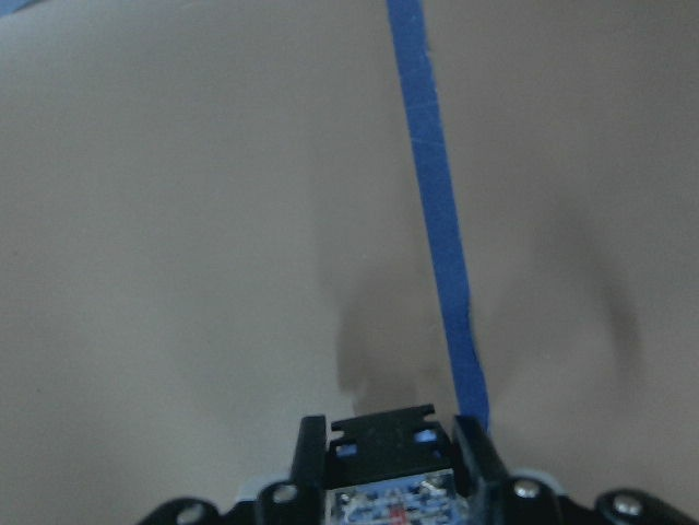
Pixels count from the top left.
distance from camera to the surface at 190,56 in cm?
roughly 15.8 cm

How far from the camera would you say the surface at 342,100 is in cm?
roughly 15.4 cm

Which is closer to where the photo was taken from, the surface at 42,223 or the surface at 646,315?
the surface at 646,315

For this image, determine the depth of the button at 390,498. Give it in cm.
roughly 13.5 cm

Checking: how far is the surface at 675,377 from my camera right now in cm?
roughly 15.5 cm

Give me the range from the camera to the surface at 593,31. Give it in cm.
roughly 14.0 cm

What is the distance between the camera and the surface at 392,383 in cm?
roughly 16.9 cm

